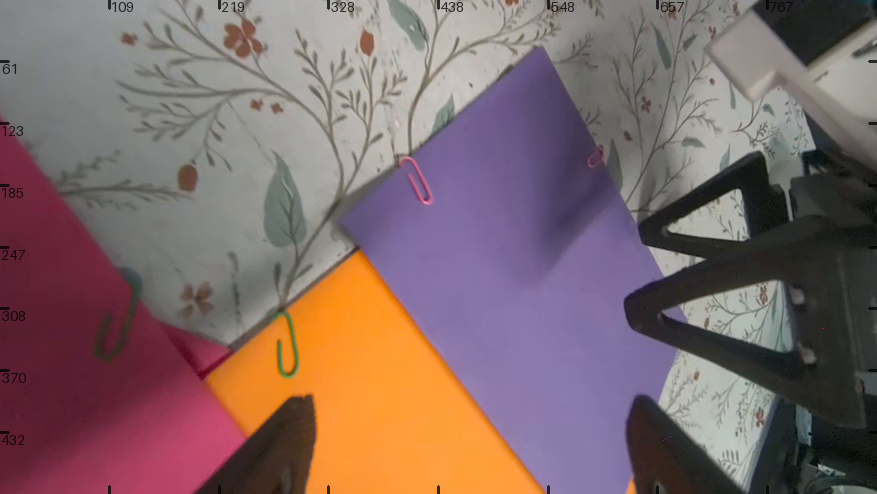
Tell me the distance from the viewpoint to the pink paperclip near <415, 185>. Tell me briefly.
Roughly 18.0 cm.
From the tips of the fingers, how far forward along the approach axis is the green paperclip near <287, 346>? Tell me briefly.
About 4.3 cm along the axis.
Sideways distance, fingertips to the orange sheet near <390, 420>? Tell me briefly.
About 3.1 cm to the left.
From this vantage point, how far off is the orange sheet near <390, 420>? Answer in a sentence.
It's 16.2 cm away.
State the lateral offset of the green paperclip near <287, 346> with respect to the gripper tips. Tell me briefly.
6.5 cm to the left, roughly.
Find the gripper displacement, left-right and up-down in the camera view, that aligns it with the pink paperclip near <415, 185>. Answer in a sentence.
Move the gripper 2.3 cm to the left and 0.8 cm up.
